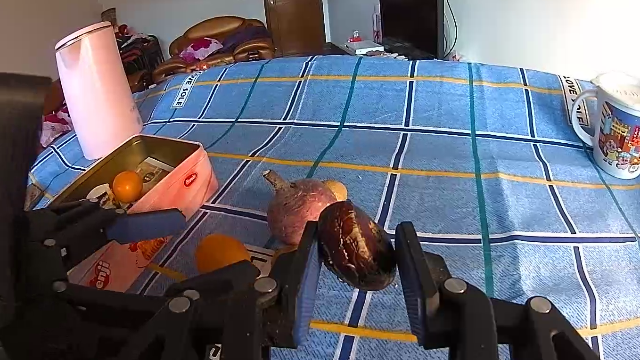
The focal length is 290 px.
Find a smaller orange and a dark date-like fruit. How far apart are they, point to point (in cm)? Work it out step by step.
Smaller orange: pixel (127, 184), depth ≈ 23.2 cm
Dark date-like fruit: pixel (357, 250), depth ≈ 9.9 cm
Gap across the image ≈ 24.1 cm
Depth gap = 23.2 - 9.9 = 13.3 cm
Distance = √(gap across the image² + depth gap²) = √(24.1² + 13.3²) = 27.5 cm
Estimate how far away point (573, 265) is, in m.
0.15
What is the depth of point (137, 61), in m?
2.83
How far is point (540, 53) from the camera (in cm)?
100.9
